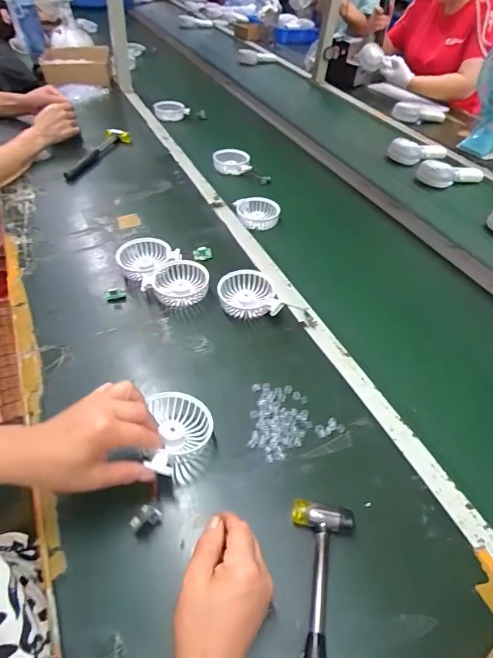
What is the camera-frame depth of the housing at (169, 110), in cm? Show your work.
Opposite edges: (153, 111), (190, 111)
Physical span across the view ≈ 11.7 cm
Apparent span = 190 - 153 = 37 px
Focal length ≈ 400 px
Distance from the camera = focal length × physical span / apparent span = 400 × 11.7 / 37 = 126.5 cm
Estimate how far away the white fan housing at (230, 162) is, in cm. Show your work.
Opposite edges: (212, 162), (250, 162)
Physical span across the view ≈ 9.7 cm
Apparent span = 250 - 212 = 38 px
Distance from the camera = focal length × physical span / apparent span = 400 × 9.7 / 38 = 102.1 cm
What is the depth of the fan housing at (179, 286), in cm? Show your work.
Opposite edges: (141, 284), (209, 284)
Physical span across the view ≈ 11.2 cm
Apparent span = 209 - 141 = 68 px
Distance from the camera = focal length × physical span / apparent span = 400 × 11.2 / 68 = 65.9 cm
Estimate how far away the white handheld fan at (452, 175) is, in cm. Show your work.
Opposite edges: (417, 168), (482, 181)
Physical span across the view ≈ 17.6 cm
Apparent span = √((482 - 417)² + (181 - 168)²) = 66 px
Distance from the camera = focal length × physical span / apparent span = 400 × 17.6 / 66 = 106.7 cm
